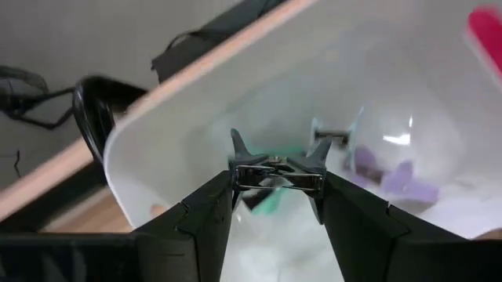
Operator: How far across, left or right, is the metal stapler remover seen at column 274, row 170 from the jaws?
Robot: 2 mm left.
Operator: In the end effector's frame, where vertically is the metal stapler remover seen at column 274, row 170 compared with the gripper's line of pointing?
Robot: 12 mm up.
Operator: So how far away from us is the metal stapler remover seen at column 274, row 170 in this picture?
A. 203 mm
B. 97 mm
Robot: B.
